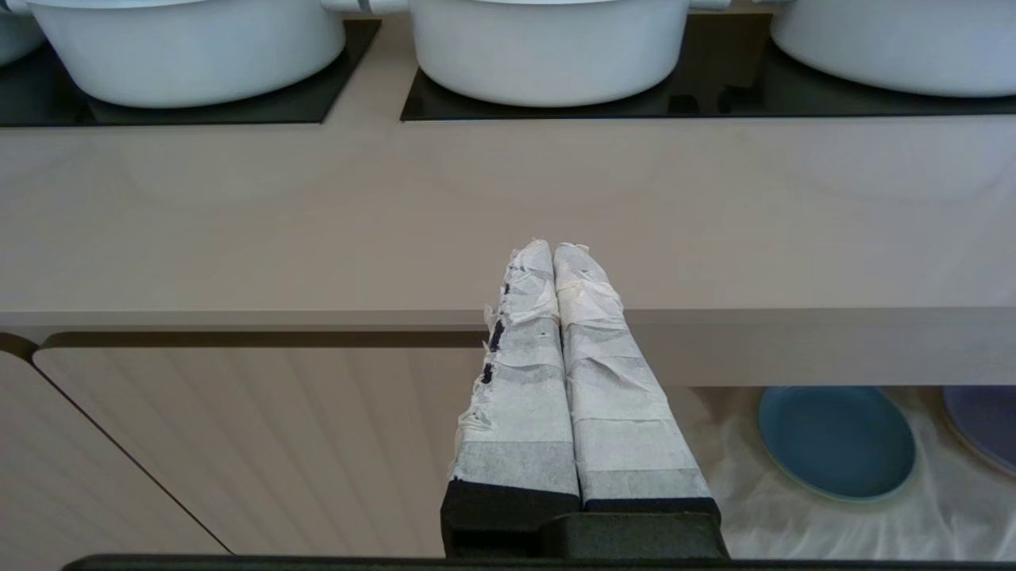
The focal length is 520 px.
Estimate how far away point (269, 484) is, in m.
0.481
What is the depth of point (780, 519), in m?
0.656
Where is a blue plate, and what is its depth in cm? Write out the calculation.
Pixel: (836, 439)
Edge pixels: (763, 444), (915, 444)
Size in the image = 915 - 763 = 152 px
Real size ≈ 19.2 cm
Depth = focal length * real size / size in the image = 520 * 19.2 / 152 = 65.7 cm
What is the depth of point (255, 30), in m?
0.517
